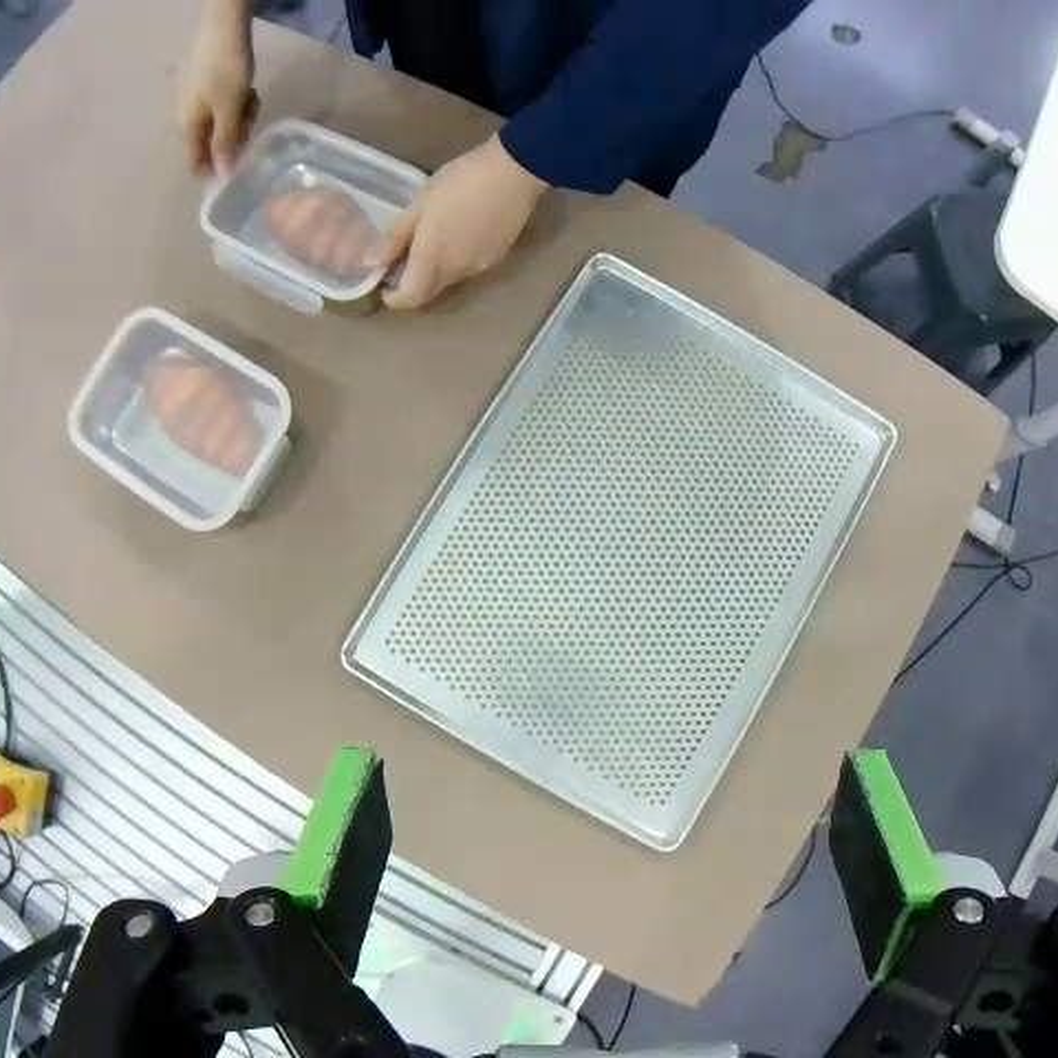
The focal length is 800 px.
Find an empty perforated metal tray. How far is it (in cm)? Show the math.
Position in the image: (629, 541)
Endpoints: (500, 764), (753, 335)
Size in pixels = √((753 - 500)² + (764 - 335)²) = 498 px
True size ≈ 41.1 cm
Depth = focal length · true size / size in pixels = 800 · 41.1 / 498 = 66.0 cm
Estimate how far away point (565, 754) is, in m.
0.611
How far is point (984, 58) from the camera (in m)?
1.788
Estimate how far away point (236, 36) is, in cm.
50.1
